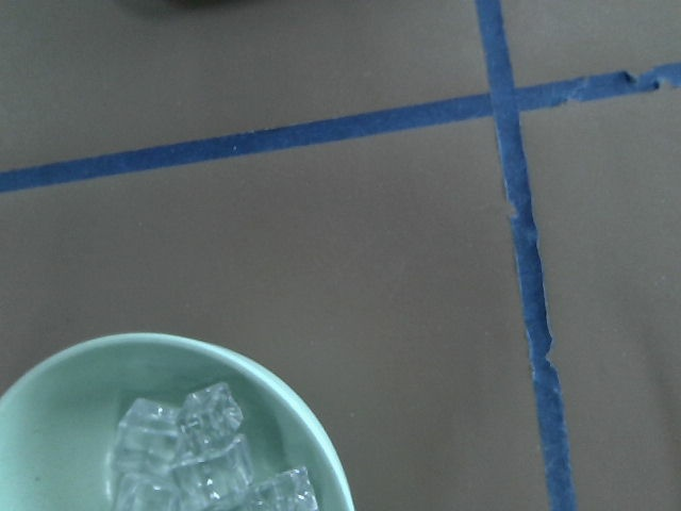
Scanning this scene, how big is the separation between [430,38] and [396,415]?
15.6cm

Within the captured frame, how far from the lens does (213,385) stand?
193mm

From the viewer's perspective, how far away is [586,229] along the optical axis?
0.632ft

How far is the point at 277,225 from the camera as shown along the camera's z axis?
0.21 meters

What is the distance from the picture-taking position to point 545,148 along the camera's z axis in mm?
196

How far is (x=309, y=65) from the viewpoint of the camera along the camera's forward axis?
212 millimetres

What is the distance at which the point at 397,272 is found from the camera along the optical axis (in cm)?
20.2

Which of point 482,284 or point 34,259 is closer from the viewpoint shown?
point 482,284

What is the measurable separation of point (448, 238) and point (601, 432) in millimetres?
94

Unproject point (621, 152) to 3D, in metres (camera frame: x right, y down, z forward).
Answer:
(0.110, -0.040, 0.192)

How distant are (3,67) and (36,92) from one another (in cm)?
2.3

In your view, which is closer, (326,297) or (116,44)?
(326,297)

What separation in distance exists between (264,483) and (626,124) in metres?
0.20

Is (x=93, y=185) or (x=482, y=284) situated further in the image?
(x=93, y=185)

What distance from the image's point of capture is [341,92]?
0.687 ft

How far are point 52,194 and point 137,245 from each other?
0.05 meters

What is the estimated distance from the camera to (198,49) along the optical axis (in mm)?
220

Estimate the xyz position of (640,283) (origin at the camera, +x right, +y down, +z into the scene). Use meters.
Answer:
(0.115, 0.011, 0.189)

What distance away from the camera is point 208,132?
0.22m

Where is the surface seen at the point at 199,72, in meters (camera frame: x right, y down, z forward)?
(-0.063, -0.080, 0.219)

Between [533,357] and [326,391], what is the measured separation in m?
0.08
